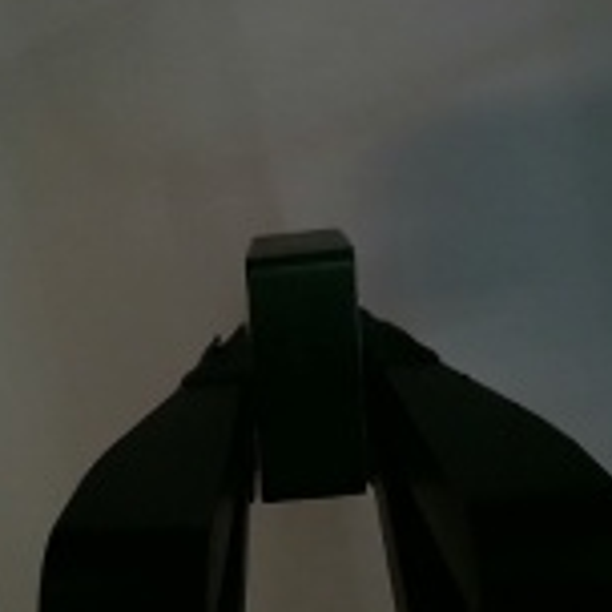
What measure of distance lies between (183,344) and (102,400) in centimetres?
3.1

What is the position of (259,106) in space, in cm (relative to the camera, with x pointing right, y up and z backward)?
(-1.4, 4.5, -18.7)

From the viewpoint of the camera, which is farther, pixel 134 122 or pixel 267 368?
pixel 134 122

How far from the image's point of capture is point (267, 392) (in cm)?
10.7

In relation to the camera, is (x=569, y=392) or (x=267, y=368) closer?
(x=267, y=368)

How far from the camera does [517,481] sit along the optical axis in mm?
81

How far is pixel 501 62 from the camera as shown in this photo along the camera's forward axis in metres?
0.18

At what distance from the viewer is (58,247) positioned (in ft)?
0.65

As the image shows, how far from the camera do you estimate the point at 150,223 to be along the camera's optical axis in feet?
0.64

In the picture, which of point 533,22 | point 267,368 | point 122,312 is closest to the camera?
point 267,368

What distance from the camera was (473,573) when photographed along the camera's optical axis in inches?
3.06

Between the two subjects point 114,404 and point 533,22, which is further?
point 114,404

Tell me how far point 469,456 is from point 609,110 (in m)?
0.13

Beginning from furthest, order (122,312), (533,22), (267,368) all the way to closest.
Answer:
(122,312) > (533,22) > (267,368)

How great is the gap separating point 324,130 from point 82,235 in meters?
0.08

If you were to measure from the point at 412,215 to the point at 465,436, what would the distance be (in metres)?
0.10

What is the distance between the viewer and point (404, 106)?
0.604ft

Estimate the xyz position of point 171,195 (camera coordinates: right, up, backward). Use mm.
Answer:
(-42, 26, -193)

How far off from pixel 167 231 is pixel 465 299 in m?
0.09

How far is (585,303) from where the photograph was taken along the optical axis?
0.19 metres

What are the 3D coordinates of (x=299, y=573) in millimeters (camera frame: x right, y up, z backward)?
(-2, -66, -208)

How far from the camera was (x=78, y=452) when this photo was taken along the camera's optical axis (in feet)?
0.68

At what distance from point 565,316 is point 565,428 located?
2.6 cm
